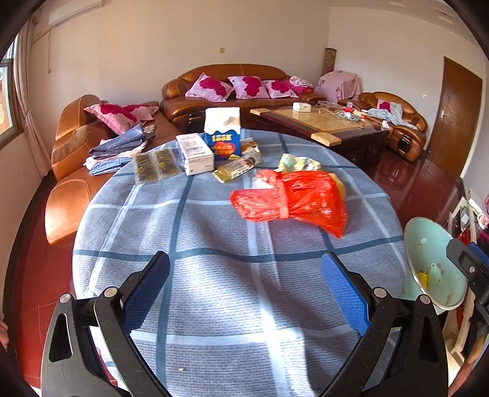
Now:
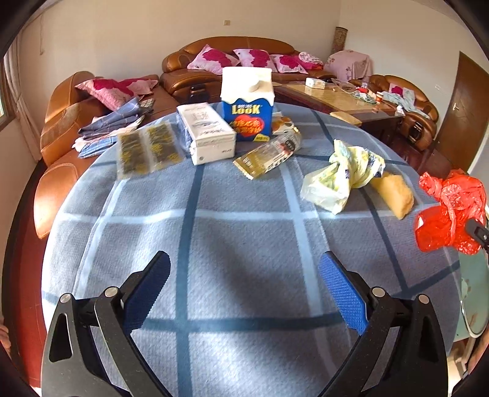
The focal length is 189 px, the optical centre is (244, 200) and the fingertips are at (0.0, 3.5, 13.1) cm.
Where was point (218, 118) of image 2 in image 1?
[203, 144]
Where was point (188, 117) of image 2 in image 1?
[183, 144]
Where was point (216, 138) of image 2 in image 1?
[201, 158]
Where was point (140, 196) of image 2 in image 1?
[151, 194]
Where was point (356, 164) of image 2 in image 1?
[292, 168]
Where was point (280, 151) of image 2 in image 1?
[243, 165]
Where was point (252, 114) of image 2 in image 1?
[226, 141]
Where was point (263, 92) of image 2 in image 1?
[233, 125]
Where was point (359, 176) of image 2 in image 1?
[295, 176]
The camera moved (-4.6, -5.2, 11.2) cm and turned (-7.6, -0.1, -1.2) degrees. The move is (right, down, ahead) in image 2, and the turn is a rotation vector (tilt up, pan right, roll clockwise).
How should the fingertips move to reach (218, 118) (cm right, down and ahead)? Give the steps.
Same point in image 1: (203, 144)
Lens distortion: too large to triangulate
Depth ≈ 25.0 cm
Right of the camera ≈ -3.8 cm
Down from the camera ≈ -11.8 cm
Offset = (right, down, depth) - fingertips = (-3.8, -11.8, 25.0) - (0.0, 3.5, 13.1) = (-3.8, -15.3, 11.9) cm
Between the fingers? no
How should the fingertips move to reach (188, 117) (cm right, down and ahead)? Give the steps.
Same point in image 1: (183, 144)
Lens distortion: too large to triangulate
Depth ≈ 24.9 cm
Right of the camera ≈ -8.2 cm
Down from the camera ≈ -12.2 cm
Offset = (right, down, depth) - fingertips = (-8.2, -12.2, 24.9) - (0.0, 3.5, 13.1) = (-8.2, -15.7, 11.8) cm
Between the fingers? no
